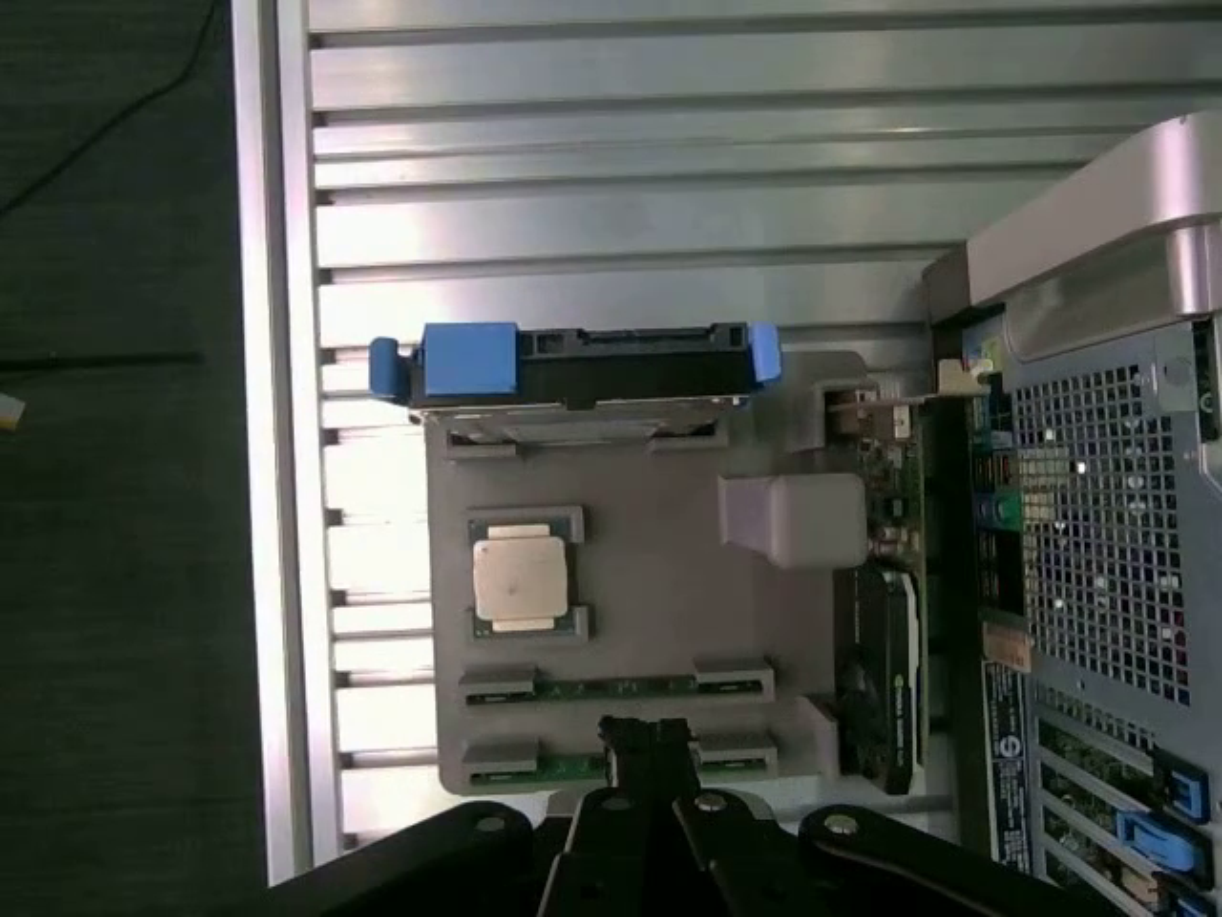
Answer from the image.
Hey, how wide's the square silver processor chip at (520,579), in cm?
My estimate is 4.4cm.
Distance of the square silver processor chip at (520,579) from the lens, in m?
Estimated at 0.351m.
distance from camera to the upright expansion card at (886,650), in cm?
About 29.6cm from the camera.
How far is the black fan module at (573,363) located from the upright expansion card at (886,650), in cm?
About 17.5cm, straight-line.
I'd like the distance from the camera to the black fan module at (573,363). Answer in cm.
Looks like 22.0cm.
